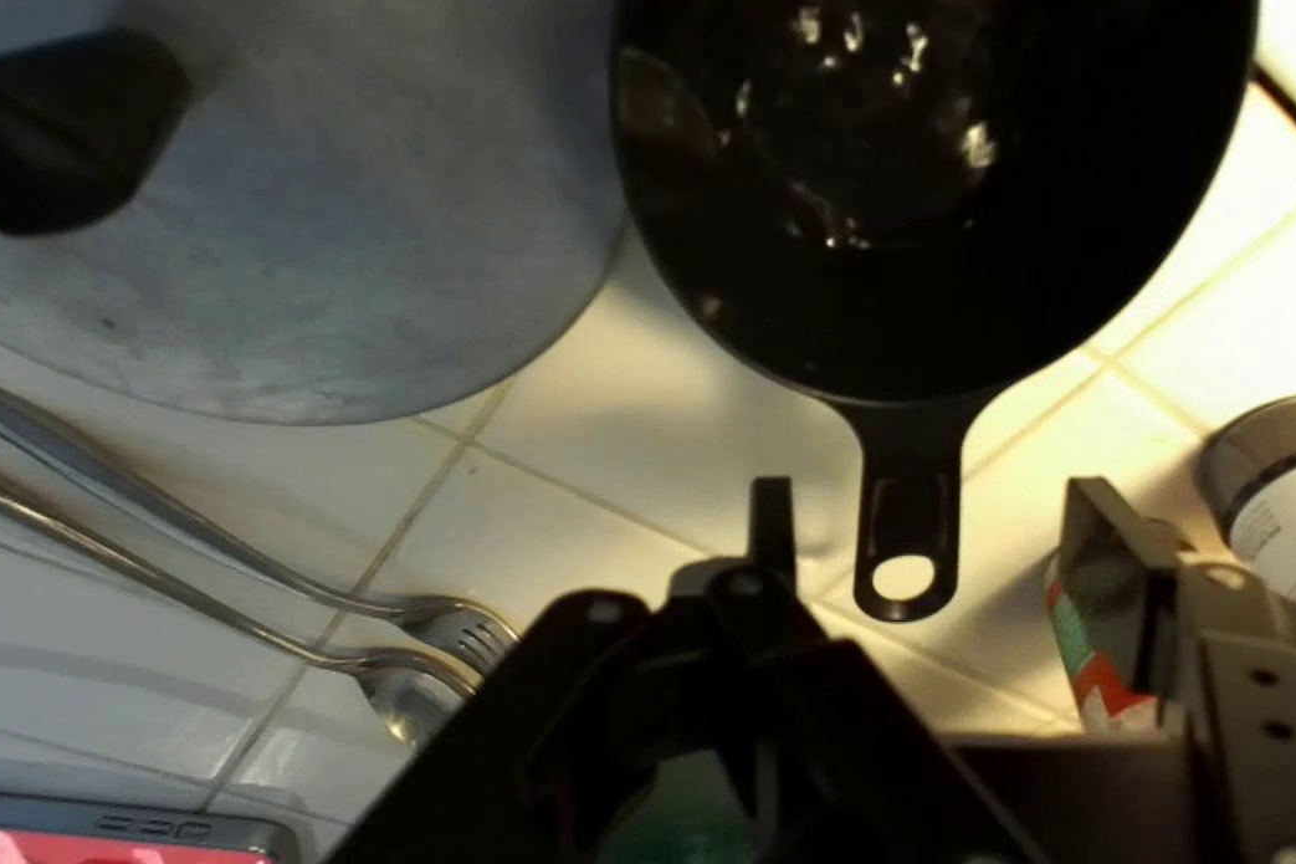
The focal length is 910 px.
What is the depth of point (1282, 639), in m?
0.11
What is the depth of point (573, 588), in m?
0.27
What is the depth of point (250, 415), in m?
0.19
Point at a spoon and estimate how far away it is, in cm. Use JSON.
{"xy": [418, 688], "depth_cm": 28.6}
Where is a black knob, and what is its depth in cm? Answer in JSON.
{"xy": [81, 97], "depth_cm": 11.4}
